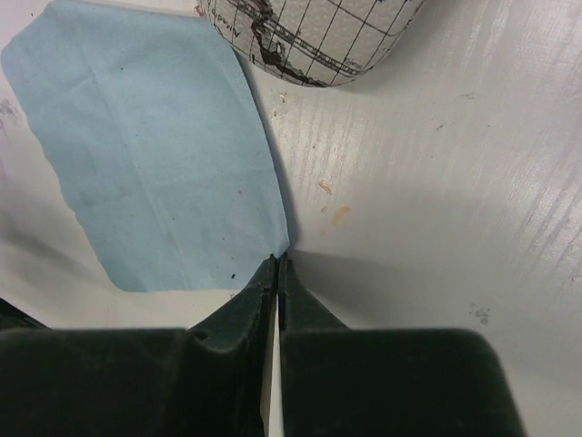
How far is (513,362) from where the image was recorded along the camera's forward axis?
4.95 inches

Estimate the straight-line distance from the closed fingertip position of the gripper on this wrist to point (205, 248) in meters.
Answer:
0.040

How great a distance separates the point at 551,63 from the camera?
0.090 m

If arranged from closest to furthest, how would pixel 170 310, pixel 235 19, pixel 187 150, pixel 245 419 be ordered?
1. pixel 245 419
2. pixel 235 19
3. pixel 187 150
4. pixel 170 310

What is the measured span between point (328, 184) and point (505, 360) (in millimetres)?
90

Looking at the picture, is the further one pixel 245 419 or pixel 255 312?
pixel 255 312

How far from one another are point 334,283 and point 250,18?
0.323 feet

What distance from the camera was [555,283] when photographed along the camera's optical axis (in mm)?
110

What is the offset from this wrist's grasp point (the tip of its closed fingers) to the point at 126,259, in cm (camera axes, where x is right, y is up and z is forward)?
(-8.6, -0.2, 4.7)

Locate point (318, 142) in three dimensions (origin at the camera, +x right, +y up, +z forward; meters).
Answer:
(0.009, 0.027, 0.124)

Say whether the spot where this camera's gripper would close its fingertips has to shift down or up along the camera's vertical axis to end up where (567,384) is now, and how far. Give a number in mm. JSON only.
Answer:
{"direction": "down", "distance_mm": 36}

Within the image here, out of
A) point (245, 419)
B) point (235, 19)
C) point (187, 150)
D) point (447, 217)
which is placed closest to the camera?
point (245, 419)

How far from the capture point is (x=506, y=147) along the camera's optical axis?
0.101 meters

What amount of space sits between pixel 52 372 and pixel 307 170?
0.349 feet

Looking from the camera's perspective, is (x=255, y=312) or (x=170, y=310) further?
(x=170, y=310)

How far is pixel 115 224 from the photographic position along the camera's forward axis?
188mm

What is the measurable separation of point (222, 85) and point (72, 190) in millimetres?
117

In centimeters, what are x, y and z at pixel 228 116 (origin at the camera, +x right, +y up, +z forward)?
(-2.4, 3.9, 13.4)

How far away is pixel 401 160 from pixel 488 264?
4.5 centimetres

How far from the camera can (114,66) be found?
5.82 inches

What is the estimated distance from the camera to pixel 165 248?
0.179m

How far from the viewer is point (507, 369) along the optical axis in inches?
5.02

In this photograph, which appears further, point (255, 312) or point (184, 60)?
point (184, 60)

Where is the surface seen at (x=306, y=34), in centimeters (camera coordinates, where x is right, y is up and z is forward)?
(0.3, 4.3, 8.2)

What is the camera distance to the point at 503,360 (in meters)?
0.127

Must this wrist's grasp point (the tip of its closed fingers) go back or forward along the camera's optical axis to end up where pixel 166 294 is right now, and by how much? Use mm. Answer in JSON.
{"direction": "forward", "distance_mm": 44}

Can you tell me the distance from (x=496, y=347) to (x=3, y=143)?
0.266 meters
